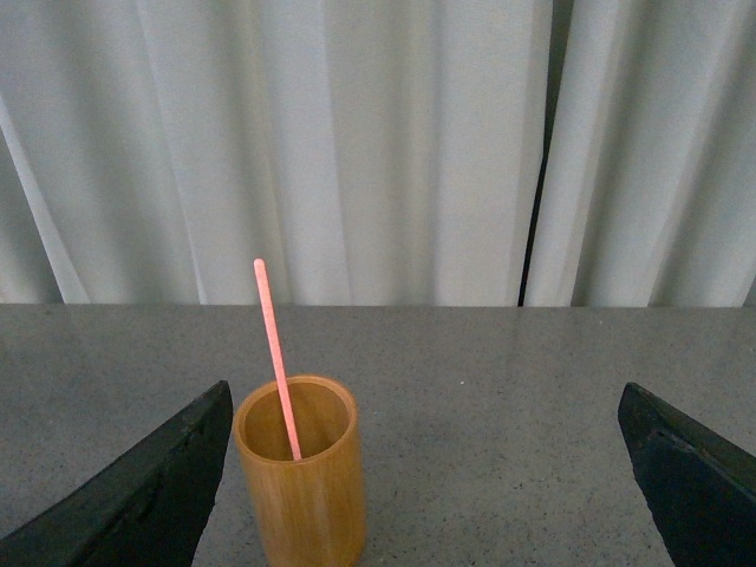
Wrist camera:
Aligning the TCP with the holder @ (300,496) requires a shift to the left.
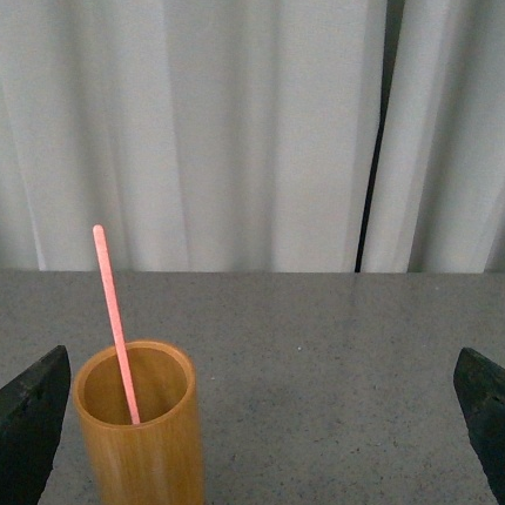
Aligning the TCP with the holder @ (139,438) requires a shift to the left.
